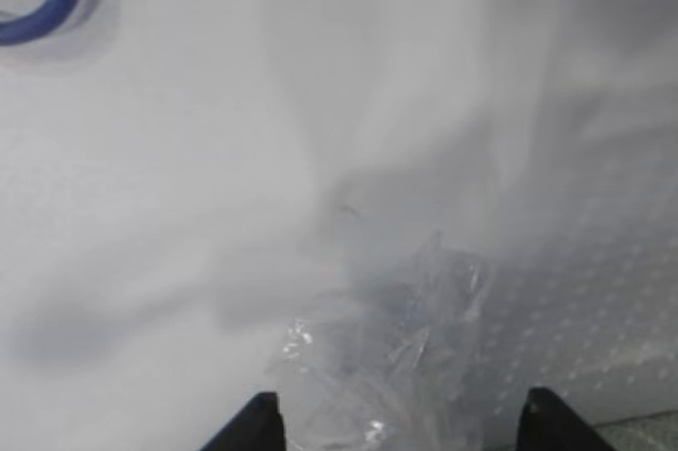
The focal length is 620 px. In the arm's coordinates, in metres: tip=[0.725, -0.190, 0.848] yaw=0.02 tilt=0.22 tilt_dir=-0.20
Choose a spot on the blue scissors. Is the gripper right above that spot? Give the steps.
Blue scissors: at (27, 28)
Spot straight below the gripper: (358, 299)
Offset right in the image ≈ -0.063 m
Offset up in the image ≈ 0.065 m
Image right, in the arm's axes = (cos(yaw), sin(yaw)) = (cos(0.02), sin(0.02)) = (1.000, 0.020)
Image up, in the arm's axes = (-sin(yaw), cos(yaw)) = (-0.020, 1.000)
Move = offset right × image right + offset up × image up = -0.063 × (1.000, 0.020) + 0.065 × (-0.020, 1.000) = (-0.064, 0.064) m
Goal = tip + move = (0.725, -0.190) + (-0.064, 0.064) = (0.661, -0.126) m
Length of the move = √((-0.064)² + 0.064²) = 0.091 m
Lined up (within 0.02 m)? 0.091 ≥ 0.02, so no
